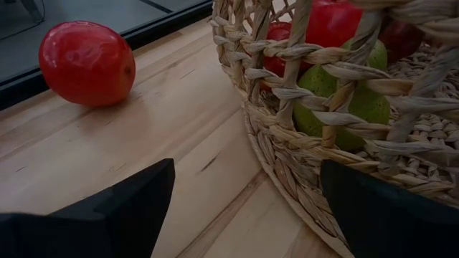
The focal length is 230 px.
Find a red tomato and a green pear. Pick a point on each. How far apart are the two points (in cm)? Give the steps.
Red tomato: pixel (84, 54), depth ≈ 20.9 cm
Green pear: pixel (368, 104), depth ≈ 14.5 cm
Gap across the image ≈ 22.6 cm
Depth gap = 20.9 - 14.5 = 6.4 cm
Distance = sqrt(gap across the image^2 + depth gap^2) = sqrt(22.6^2 + 6.4^2) = 23.5 cm
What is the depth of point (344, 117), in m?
0.094
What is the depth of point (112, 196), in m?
0.068
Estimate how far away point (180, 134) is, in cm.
23.9
